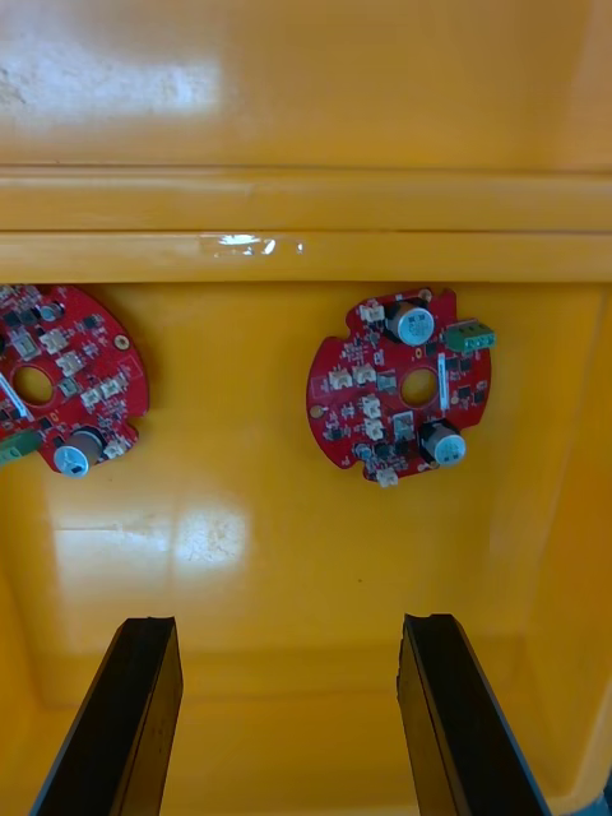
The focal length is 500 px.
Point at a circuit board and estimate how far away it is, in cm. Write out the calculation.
Position in the image: (353, 398)
Edge pixels: (329, 458), (457, 319)
Apparent size = sqrt((457 - 329)^2 + (458 - 319)^2) = 189 px
Actual size ≈ 8.6 cm
Depth = focal length * actual size / apparent size = 500 * 8.6 / 189 = 22.8 cm
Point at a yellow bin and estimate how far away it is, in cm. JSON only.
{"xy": [232, 194], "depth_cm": 14.4}
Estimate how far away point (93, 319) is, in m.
0.205
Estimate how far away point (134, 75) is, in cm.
18.7
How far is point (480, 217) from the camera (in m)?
0.150
